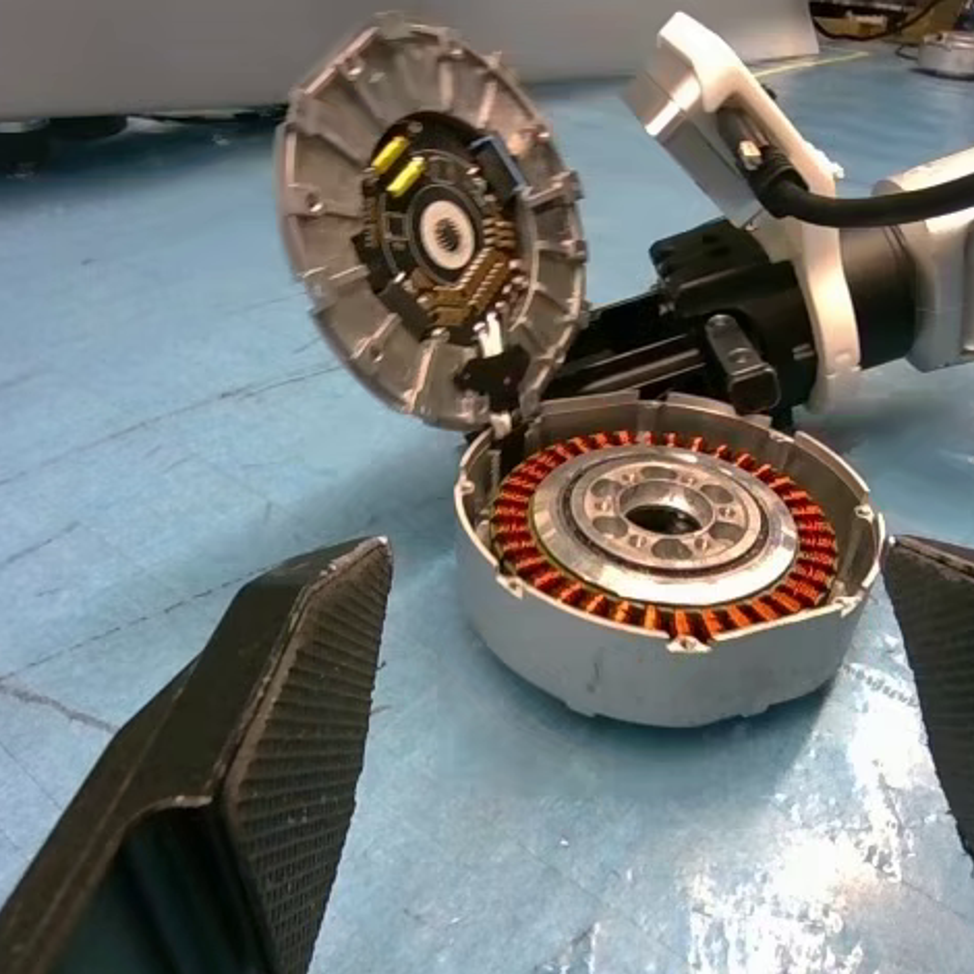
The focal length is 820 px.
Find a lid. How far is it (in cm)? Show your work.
Location: (430, 216)
Edge pixels: (318, 68), (546, 382)
Size in pixels = sqrt((546 - 318)**2 + (382 - 68)**2) = 388 px
Physical size ~ 8.4 cm
Depth = focal length * physical size / size in pixels = 820 * 8.4 / 388 = 17.8 cm
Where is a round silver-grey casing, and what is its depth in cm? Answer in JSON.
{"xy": [618, 672], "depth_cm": 15.0}
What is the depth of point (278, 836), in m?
0.069
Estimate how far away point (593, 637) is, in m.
0.147
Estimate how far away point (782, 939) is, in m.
0.135
